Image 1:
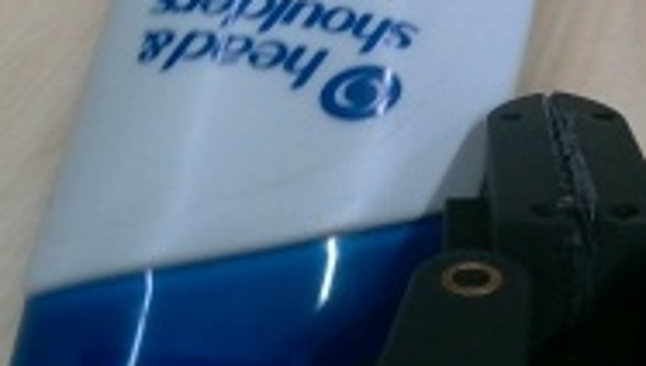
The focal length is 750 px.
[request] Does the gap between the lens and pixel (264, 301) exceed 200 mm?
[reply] no
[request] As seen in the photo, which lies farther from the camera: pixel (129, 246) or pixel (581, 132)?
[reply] pixel (129, 246)
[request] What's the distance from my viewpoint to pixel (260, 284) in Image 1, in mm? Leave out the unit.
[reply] 108
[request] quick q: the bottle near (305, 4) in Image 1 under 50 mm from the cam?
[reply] no
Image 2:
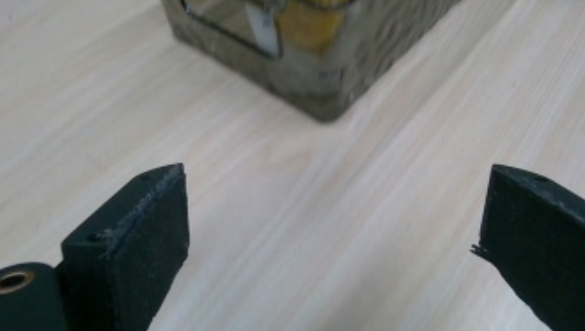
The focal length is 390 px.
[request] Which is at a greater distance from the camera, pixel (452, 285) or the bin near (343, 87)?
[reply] bin near (343, 87)
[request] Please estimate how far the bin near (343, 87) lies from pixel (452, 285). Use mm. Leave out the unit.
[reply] 112
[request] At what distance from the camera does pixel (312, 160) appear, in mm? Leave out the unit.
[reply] 211
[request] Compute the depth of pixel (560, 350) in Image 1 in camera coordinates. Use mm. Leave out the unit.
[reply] 77
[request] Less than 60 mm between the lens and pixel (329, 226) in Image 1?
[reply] no
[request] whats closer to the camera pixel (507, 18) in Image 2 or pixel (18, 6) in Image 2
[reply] pixel (507, 18) in Image 2
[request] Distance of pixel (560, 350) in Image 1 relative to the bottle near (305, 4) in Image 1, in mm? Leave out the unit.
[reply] 65
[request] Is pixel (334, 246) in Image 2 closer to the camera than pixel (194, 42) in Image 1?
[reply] no
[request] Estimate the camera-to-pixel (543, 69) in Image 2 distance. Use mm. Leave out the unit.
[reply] 243
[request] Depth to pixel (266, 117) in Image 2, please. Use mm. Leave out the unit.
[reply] 232
